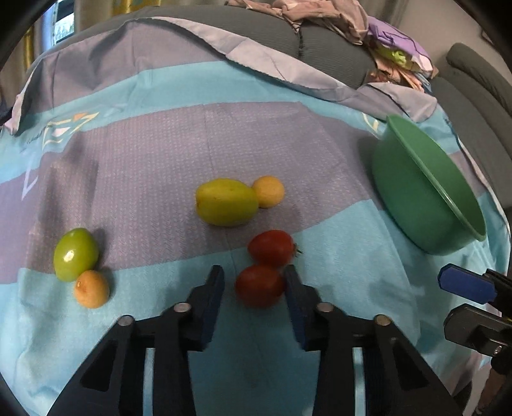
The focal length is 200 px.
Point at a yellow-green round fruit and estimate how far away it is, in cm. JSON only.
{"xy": [224, 203], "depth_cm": 12.9}
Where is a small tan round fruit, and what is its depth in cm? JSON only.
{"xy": [269, 189], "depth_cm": 15.1}
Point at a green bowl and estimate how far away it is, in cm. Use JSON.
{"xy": [424, 191], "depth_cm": 12.8}
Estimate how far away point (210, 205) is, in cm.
12.8
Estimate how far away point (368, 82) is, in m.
0.40
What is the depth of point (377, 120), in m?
0.38
